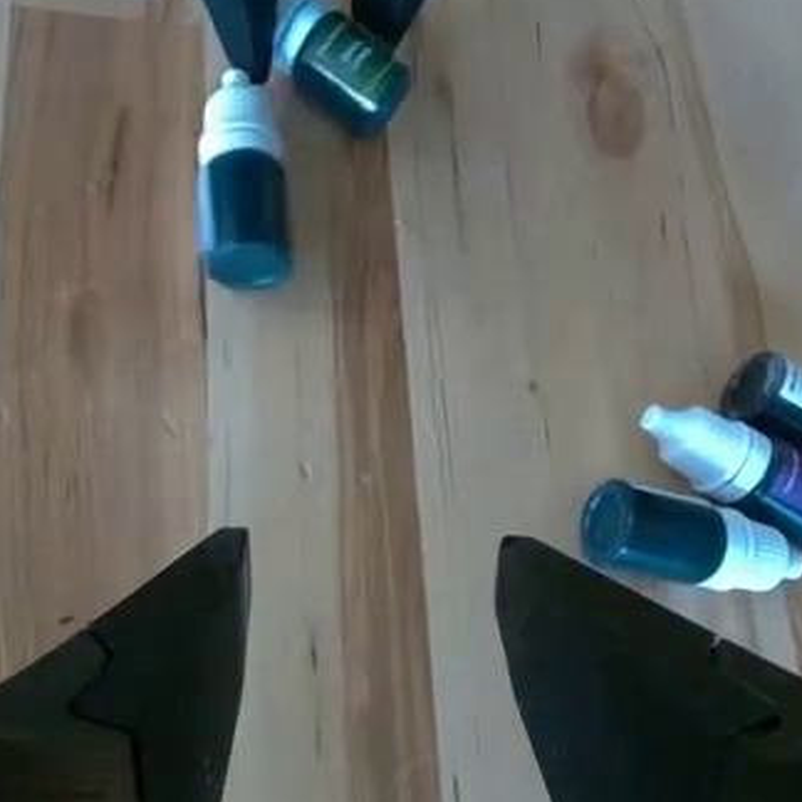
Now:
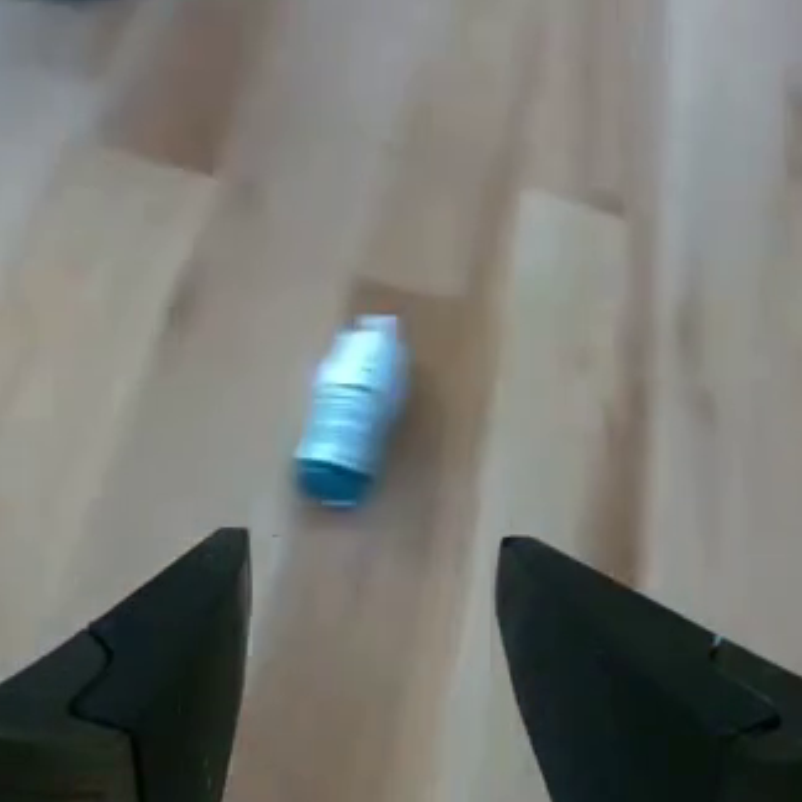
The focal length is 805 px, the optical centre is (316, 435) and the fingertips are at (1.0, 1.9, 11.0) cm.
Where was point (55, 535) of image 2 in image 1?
out of view
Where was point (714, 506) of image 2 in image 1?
[465, 192]
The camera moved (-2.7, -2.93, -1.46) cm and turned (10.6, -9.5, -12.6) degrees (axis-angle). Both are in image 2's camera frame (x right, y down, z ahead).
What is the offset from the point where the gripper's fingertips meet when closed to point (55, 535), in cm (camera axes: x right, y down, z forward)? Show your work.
In image 1: out of view, so can't triangulate
Depth by eye ≈ 17.7 cm
Right of the camera = (x − centre x) × depth ÷ focal length = (55 − 316) × 17.7 ÷ 805 = -5.7 cm
Down from the camera = (y − centre y) × depth ÷ focal length = (535 − 435) × 17.7 ÷ 805 = 2.2 cm
Offset = (right, down, depth) − fingertips = (-5.7, 2.2, 17.7) − (1.0, 1.9, 11.0) = (-6.7, 0.3, 6.7) cm
Between the fingers? no
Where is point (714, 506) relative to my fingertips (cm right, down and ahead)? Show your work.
In image 1: (465, 192)
Lens distortion: small
Without the rotation = (465, 192) rotated by (-10.6, 9.5, 12.6) degrees = (635, 392)
Shift in y = 392 − 506 = -114 px
Pixels from centre = 392 − 435 = -43 px
Depth = (focal length × move down − pixels from centre × move ahead) ÷ shift = (805 × (-2.93) − (-43) × (-1.46)) ÷ (-114) = (-2358.65 − 62.78) ÷ (-114) = -2421.43 ÷ (-114) = 21.2 cm
Right of the camera = (x − centre x) × depth ÷ focal length = (714 − 316) × 21.2 ÷ 805 = 10.5 cm
Down from the camera = (y − centre y) × depth ÷ focal length = (506 − 435) × 21.2 ÷ 805 = 1.9 cm
Offset = (right, down, depth) − fingertips = (10.5, 1.9, 21.2) − (1.0, 1.9, 11.0) = (9.5, 0.0, 10.2) cm
Between the fingers? no
